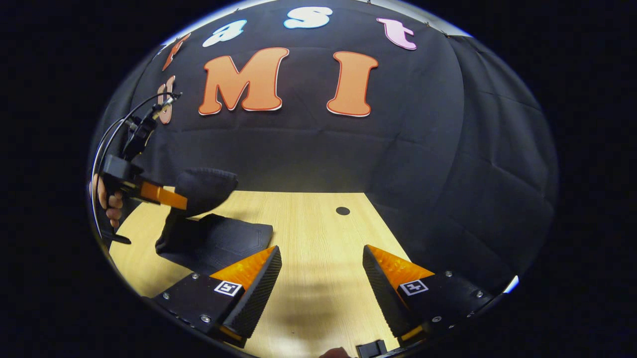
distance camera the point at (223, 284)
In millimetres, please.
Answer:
65 mm
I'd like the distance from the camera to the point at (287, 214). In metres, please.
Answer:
0.539 m
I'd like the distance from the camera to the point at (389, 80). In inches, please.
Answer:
17.1 in
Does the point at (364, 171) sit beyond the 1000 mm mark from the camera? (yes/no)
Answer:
no
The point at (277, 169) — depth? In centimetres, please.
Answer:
61.5 cm
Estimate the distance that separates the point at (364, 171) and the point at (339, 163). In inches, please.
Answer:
4.9 in
